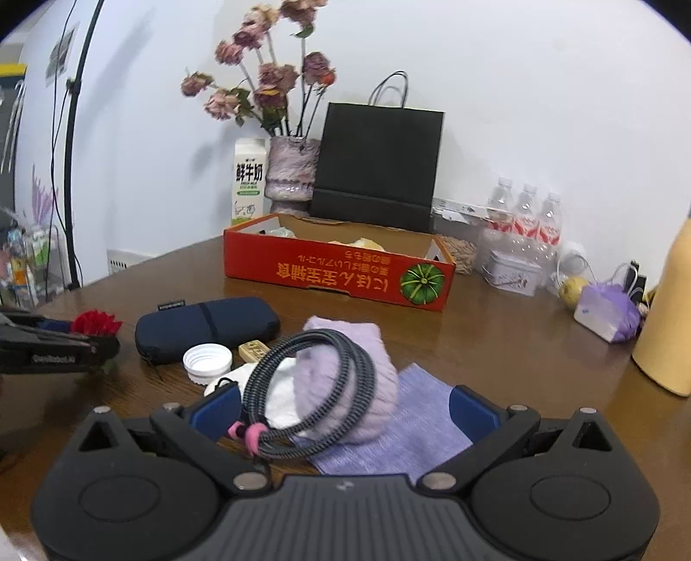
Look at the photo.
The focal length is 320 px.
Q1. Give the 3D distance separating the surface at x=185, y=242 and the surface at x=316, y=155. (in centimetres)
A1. About 55.1 centimetres.

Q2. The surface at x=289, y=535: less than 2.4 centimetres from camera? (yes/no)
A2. no

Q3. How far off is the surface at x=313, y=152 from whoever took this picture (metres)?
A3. Roughly 0.633 metres.

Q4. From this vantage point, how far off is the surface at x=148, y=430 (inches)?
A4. Depth: 2.9 inches.

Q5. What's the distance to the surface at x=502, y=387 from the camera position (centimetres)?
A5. Looks like 27.8 centimetres.

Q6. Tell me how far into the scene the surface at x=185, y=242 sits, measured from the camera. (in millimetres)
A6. Maybe 930 millimetres.

